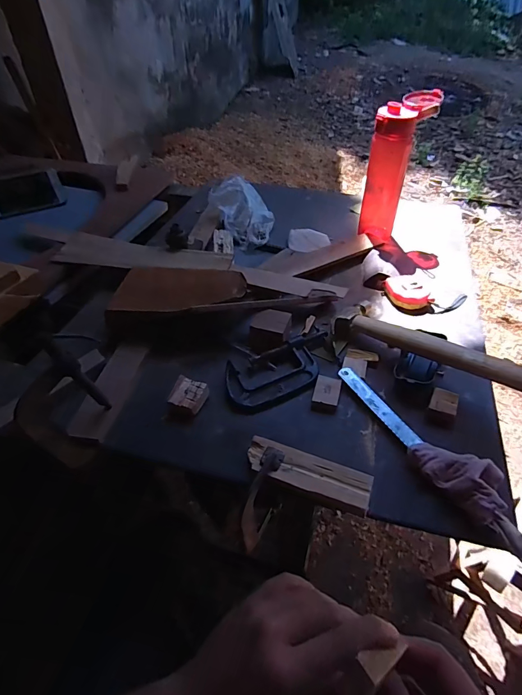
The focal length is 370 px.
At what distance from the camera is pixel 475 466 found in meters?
0.387

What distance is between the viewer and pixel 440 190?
248.1 cm

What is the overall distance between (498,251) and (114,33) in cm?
221.1

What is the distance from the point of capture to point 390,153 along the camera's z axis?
0.655 metres

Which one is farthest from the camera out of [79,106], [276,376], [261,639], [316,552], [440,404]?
[79,106]

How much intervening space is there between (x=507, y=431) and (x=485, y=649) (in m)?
0.691

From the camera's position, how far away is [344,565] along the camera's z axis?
0.971 metres

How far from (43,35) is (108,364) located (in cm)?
110.1

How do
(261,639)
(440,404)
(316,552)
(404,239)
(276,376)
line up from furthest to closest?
(316,552) → (404,239) → (276,376) → (440,404) → (261,639)

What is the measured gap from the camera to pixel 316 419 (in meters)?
0.479

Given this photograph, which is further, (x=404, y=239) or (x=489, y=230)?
(x=489, y=230)

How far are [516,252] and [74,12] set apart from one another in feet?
7.757

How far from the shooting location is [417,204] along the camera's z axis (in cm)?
88.6

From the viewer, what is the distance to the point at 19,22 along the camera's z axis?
105.3cm

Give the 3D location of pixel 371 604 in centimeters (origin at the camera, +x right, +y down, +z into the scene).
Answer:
(27.8, 64.3, 92.9)

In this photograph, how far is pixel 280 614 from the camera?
0.258 m

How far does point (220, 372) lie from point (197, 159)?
2.086m

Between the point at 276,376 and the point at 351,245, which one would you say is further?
the point at 351,245

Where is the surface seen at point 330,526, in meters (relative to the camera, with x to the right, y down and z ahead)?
(0.198, 0.500, 1.041)

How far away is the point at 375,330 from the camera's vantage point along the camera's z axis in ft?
1.793

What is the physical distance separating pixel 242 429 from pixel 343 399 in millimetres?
139

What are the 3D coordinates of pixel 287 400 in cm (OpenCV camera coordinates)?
(3.7, 7.0, 49.3)

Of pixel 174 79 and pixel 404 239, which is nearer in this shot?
pixel 404 239
